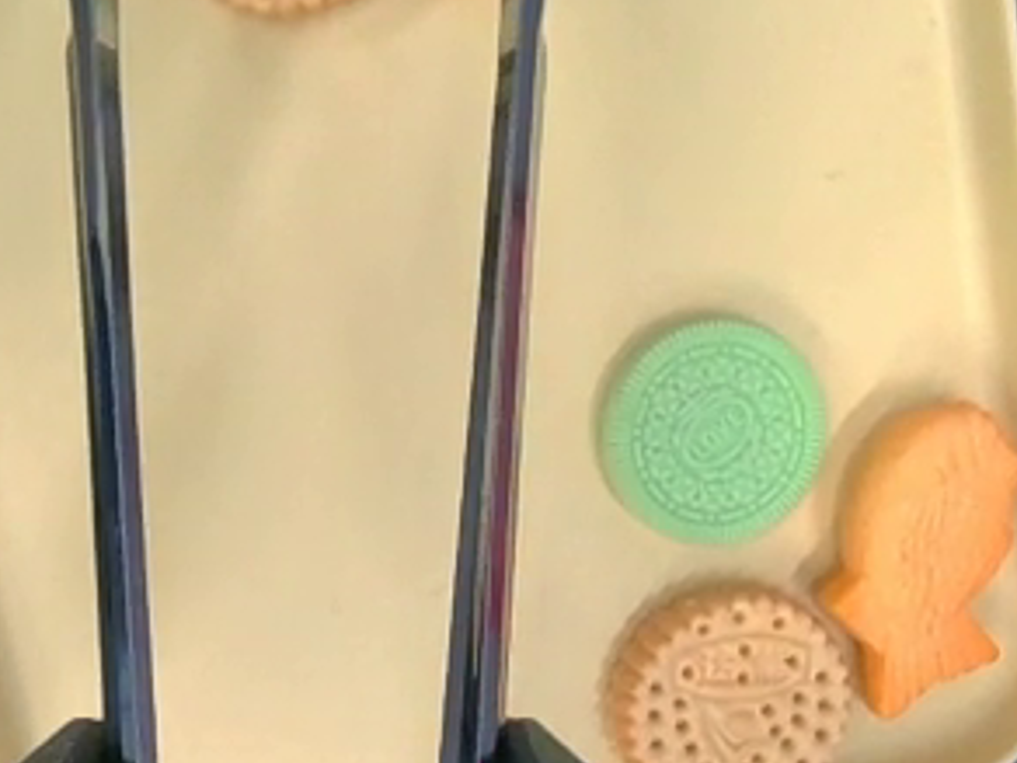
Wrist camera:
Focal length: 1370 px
In camera coordinates, the yellow tray has a depth of 10.2 in.
The true width of the green round cookie at pixel (712,419) is 1.8 in.
The segment joining the yellow tray at pixel (781,26) and the green round cookie at pixel (712,419) has a length of 3.0 in.
